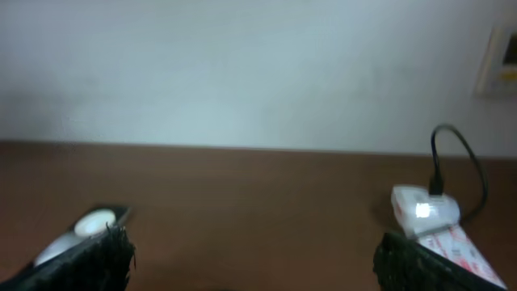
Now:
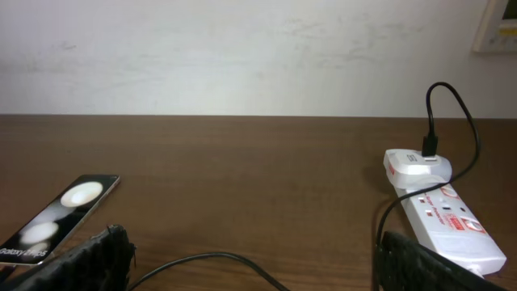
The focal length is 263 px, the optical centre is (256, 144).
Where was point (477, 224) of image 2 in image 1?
[487, 269]
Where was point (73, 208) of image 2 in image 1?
[87, 237]
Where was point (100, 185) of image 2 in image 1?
[113, 214]
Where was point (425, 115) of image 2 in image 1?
[429, 154]
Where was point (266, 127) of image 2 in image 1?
[275, 160]
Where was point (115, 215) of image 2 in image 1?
hidden
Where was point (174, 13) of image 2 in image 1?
[191, 52]
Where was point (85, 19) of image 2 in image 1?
[108, 55]
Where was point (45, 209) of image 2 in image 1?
[59, 238]
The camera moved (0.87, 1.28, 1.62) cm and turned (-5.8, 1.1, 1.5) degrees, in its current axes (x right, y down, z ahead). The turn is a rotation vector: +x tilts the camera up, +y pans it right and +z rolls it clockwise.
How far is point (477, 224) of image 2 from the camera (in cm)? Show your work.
In image 1: (487, 269)
Lens distortion: small
With the camera's turn undone = (487, 269) rotated by (5.8, -1.1, -1.5) degrees = (472, 230)
Parallax in y = 230 − 224 = 6 px, too small to triangulate
Depth ≈ 28.4 cm
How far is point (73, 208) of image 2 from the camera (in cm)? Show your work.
In image 1: (87, 237)
Lens distortion: small
With the camera's turn undone = (87, 237) rotated by (5.8, -1.1, -1.5) degrees = (87, 213)
Parallax in x = 87 − 73 = 14 px
Pixels from centre = 87 − 256 = -169 px
Depth = (focal length × move right − pixels from centre × move ahead) ÷ parallax = (263 × 0.87 − (-169) × 1.62) ÷ 14 = (228.81 − (-273.78)) ÷ 14 = 502.59 ÷ 14 = 35.9 cm
